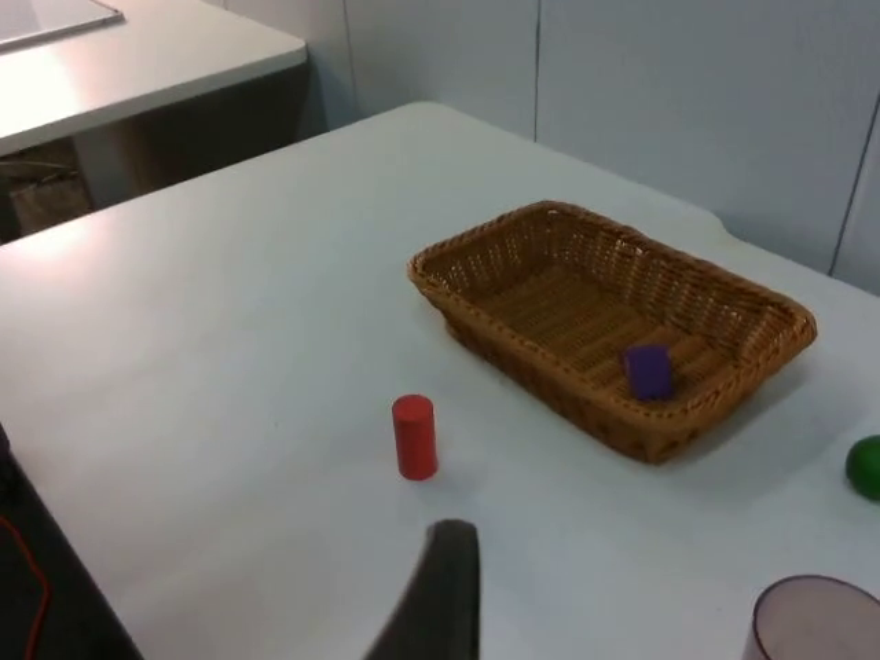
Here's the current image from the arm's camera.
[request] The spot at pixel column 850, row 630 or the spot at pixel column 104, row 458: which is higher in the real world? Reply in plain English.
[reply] The one that's higher is the spot at pixel column 850, row 630.
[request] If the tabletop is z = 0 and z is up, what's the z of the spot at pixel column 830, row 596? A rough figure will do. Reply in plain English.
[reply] The spot at pixel column 830, row 596 is 90 mm above the tabletop.
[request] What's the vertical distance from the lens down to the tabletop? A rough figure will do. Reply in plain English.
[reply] The lens's height over the tabletop is 441 mm.
